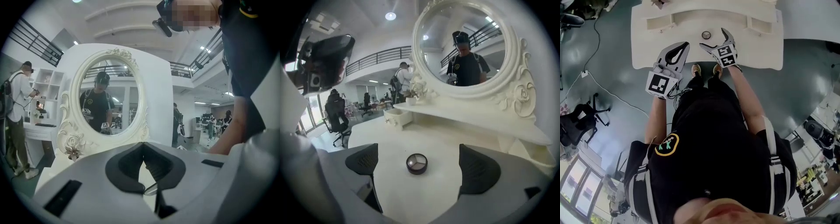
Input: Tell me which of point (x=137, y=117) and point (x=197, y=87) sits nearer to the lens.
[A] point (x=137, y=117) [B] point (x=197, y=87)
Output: [A] point (x=137, y=117)
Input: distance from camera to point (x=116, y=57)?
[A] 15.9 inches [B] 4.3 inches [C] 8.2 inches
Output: [A] 15.9 inches
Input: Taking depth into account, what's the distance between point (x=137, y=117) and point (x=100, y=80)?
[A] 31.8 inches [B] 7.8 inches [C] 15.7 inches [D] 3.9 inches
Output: [C] 15.7 inches
